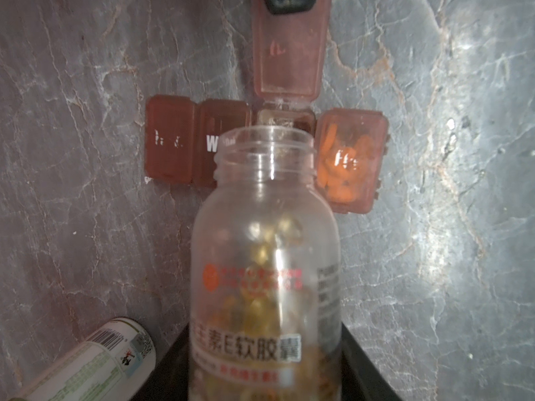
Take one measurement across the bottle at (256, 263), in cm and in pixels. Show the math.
True span: about 4.3 cm
Edge pixels: (191, 263), (338, 263)
Span in the image = 338 - 191 = 147 px
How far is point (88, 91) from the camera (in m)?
0.149
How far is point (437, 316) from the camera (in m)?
0.117
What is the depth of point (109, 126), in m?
0.149
